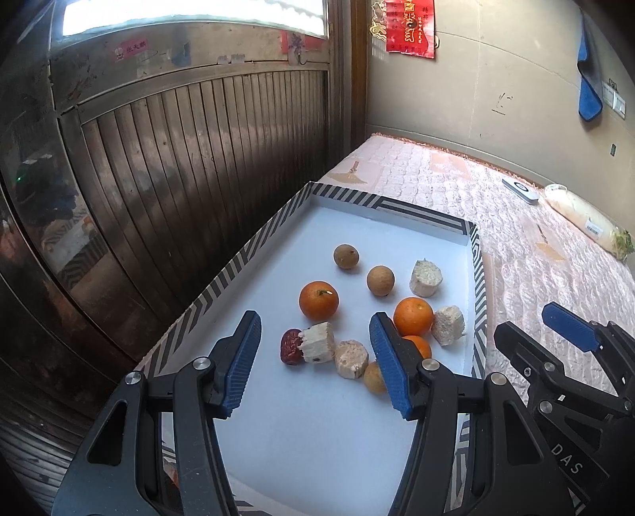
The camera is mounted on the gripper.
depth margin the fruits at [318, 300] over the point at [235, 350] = 4.0 inches
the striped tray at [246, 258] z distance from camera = 9.0 inches
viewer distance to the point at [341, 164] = 17.8 inches
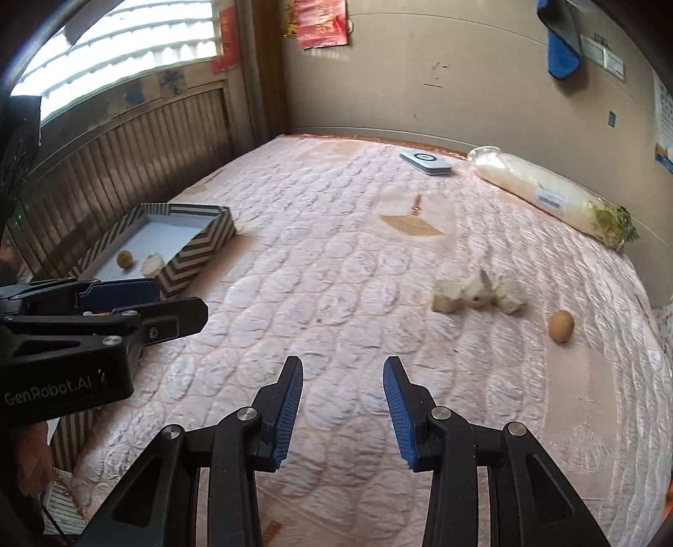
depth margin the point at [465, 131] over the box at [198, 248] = 12.8 inches
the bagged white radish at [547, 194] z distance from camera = 11.0 inches
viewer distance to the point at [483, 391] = 5.9 inches
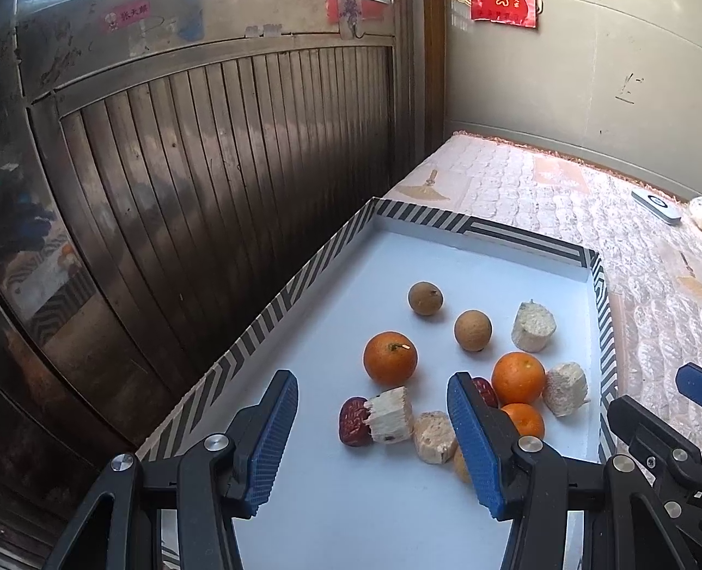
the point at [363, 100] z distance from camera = 20.8 inches
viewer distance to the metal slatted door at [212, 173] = 12.1 inches
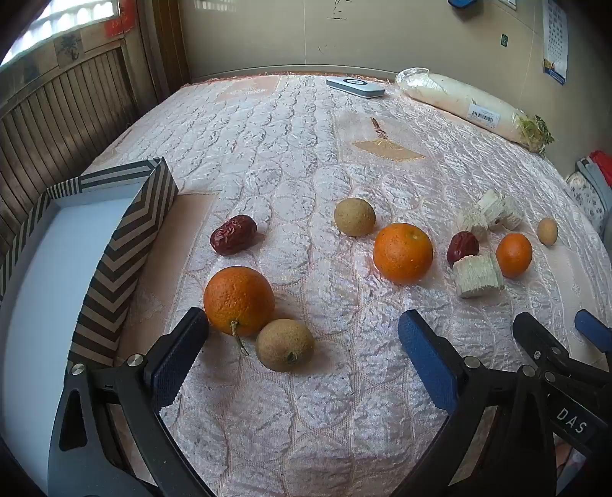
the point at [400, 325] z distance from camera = 4.2 inches
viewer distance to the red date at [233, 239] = 5.1 inches
